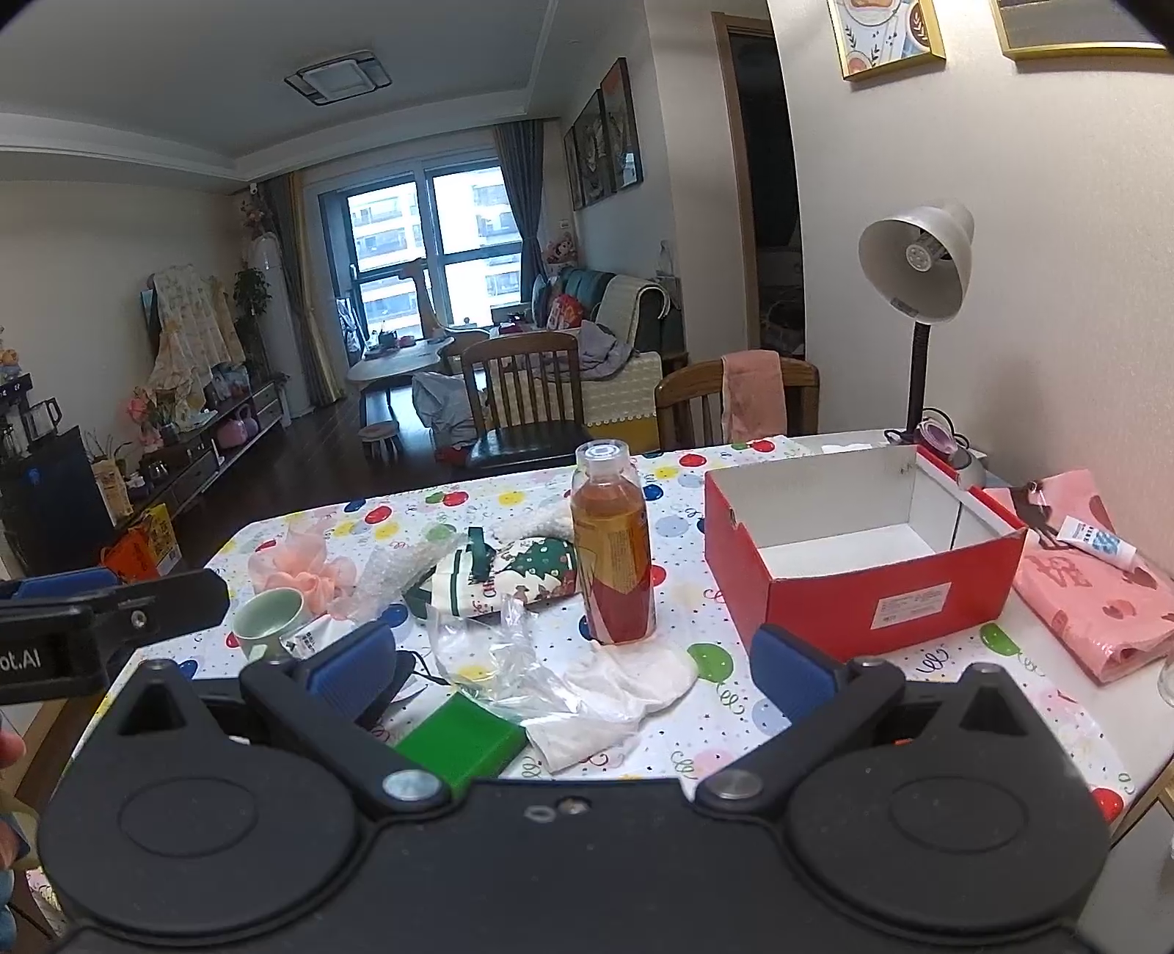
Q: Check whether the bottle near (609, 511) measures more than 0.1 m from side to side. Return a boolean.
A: False
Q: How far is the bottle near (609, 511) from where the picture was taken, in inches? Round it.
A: About 17 in.
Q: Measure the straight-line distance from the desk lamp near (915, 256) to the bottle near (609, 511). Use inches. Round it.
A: About 18 in.
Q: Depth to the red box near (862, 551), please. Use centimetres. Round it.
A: About 55 cm.
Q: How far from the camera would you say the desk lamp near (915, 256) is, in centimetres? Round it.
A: About 48 cm.
